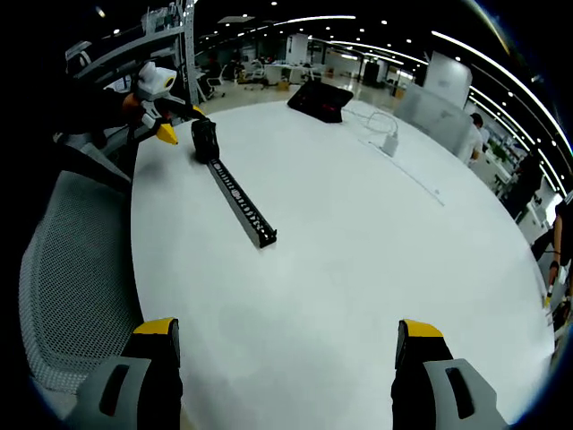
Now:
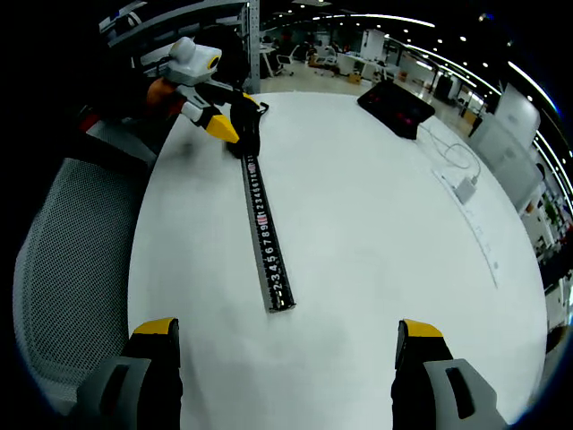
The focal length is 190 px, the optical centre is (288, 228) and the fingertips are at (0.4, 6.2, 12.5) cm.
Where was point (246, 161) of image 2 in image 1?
[212, 163]
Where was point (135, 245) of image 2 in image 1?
[134, 249]
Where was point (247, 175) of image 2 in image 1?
[216, 173]
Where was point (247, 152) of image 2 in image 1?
[210, 158]
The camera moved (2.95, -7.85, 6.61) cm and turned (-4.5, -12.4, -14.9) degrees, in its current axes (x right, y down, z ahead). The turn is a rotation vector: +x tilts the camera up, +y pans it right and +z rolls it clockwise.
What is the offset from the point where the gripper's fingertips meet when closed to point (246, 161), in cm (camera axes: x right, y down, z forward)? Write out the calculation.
In image 1: (212, 163)
Lens distortion: too large to triangulate
Depth by eye ≈ 27.2 cm
Right of the camera ≈ -6.3 cm
Down from the camera ≈ -10.2 cm
From the fingertips = (right, down, depth) − fingertips = (-6.3, -10.2, 27.2) − (0.4, 6.2, 12.5) = (-6.7, -16.4, 14.7) cm
Is that point where the fingertips would close? no
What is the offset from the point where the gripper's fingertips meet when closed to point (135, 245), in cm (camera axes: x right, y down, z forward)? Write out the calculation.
In image 1: (134, 249)
Lens distortion: large, but it has little effect on this depth
Corrected for the turn = (134, 249) rotated by (4.5, 12.4, 14.9) degrees = (194, 202)
Parallax in x = 194 − 135 = 59 px
Pixels from centre = 194 − 288 = -94 px
Depth = (focal length × move right − pixels from centre × move ahead) ÷ parallax = (190 × 2.95 − (-94) × 6.61) ÷ 59 = (560.5 − (-621.34)) ÷ 59 = 1181.84 ÷ 59 = 20.0 cm
Right of the camera ≈ -21.1 cm
Down from the camera ≈ 2.3 cm
From the fingertips = (right, down, depth) − fingertips = (-21.1, 2.3, 20.0) − (0.4, 6.2, 12.5) = (-21.5, -3.9, 7.5) cm
Is that point where the fingertips would close? no
